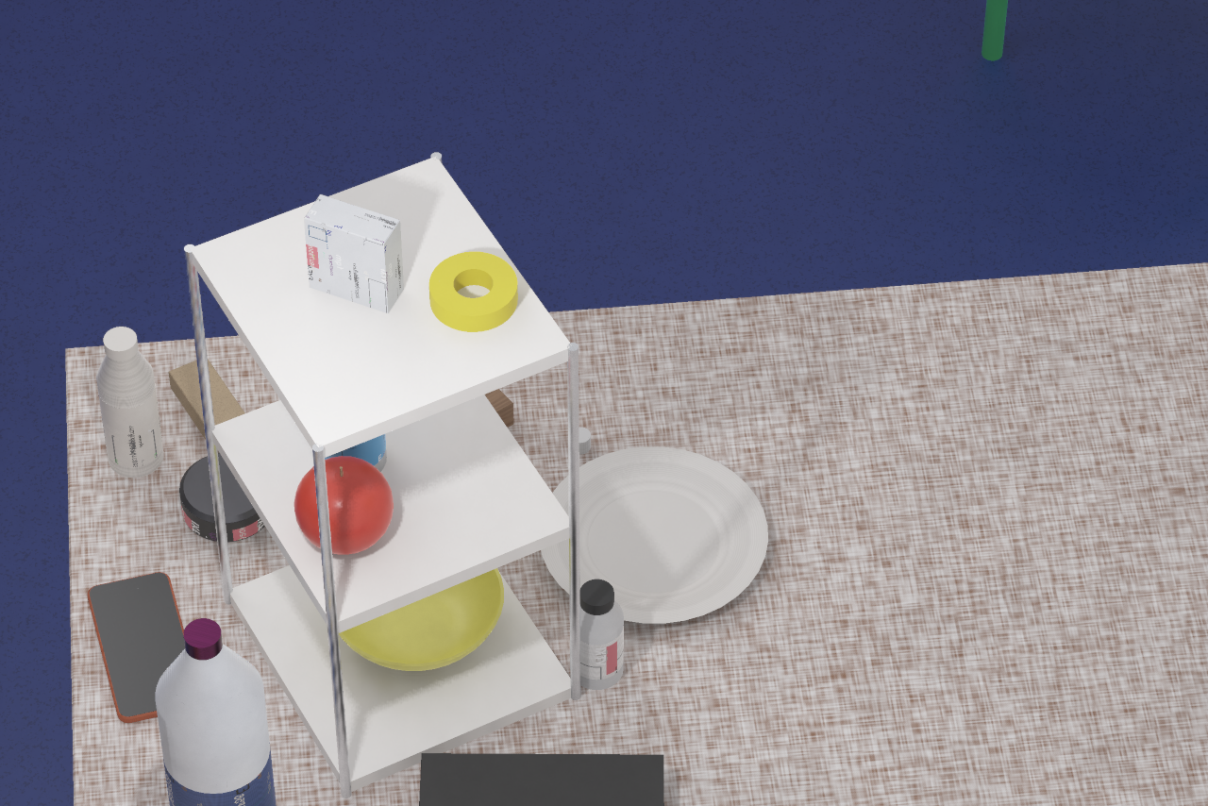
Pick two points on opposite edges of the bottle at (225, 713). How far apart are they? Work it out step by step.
Real size ≈ 8.6 cm
Endpoints: (158, 720), (265, 709)
Size in pixels = √((265 - 158)² + (720 - 709)²) = 108 px
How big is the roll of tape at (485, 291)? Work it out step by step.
Real size ≈ 7.0 cm
Endpoints: (429, 291), (517, 291)
Size in pixels = 517 - 429 = 88 px
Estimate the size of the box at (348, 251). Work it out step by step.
Real size ≈ 8.0 cm
Endpoints: (306, 238), (402, 269)
Size in pixels = √((402 - 306)² + (269 - 238)²) = 101 px
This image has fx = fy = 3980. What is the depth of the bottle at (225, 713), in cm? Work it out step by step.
Distance = focal length × real size / size in pixels = 3980 × 8.6 / 108 = 316.9 cm
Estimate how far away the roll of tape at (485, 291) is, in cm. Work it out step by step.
Distance = focal length × real size / size in pixels = 3980 × 7.0 / 88 = 316.6 cm
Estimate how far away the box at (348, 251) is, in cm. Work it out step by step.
Distance = focal length × real size / size in pixels = 3980 × 8.0 / 101 = 315.2 cm
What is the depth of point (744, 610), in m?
3.574
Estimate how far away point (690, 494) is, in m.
3.656
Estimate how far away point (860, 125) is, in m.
5.267
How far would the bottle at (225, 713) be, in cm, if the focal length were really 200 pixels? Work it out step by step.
Distance = focal length × real size / size in pixels = 200 × 8.6 / 108 = 15.9 cm
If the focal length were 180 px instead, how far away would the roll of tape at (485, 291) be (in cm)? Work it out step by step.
Distance = focal length × real size / size in pixels = 180 × 7.0 / 88 = 14.3 cm
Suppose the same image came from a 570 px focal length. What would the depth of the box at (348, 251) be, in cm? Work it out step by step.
Distance = focal length × real size / size in pixels = 570 × 8.0 / 101 = 45.1 cm
